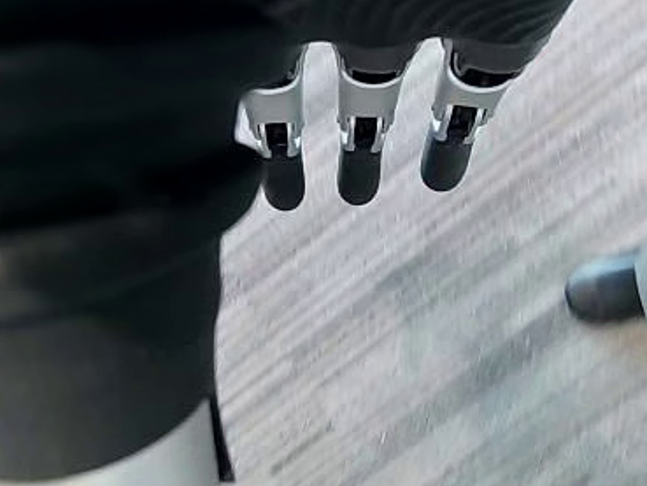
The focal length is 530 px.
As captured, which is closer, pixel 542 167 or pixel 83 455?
pixel 83 455

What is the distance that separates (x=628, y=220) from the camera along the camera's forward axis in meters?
0.529

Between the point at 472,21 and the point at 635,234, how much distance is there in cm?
53.5

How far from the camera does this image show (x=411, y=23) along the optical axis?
74 mm

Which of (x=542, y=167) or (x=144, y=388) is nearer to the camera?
(x=144, y=388)

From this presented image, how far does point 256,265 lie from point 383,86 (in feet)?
1.717

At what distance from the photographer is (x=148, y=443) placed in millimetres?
66

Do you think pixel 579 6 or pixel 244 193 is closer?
pixel 244 193

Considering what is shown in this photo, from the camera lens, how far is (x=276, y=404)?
24.35 inches

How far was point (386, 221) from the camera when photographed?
597mm

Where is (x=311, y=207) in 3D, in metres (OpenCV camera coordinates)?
(-0.015, -0.042, 0.624)

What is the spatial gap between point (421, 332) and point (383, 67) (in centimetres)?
49.3

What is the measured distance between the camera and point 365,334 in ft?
1.948

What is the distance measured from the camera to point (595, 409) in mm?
524

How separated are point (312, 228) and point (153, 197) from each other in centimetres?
56.6

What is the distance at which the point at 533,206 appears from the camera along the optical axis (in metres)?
0.555

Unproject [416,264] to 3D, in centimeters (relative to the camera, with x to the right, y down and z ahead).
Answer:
(10.3, 2.3, 58.3)

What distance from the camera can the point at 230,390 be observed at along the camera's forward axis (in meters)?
0.637

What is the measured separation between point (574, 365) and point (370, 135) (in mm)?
470

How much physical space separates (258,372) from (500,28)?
0.588m

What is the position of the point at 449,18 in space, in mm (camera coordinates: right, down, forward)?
(18, -32, 75)
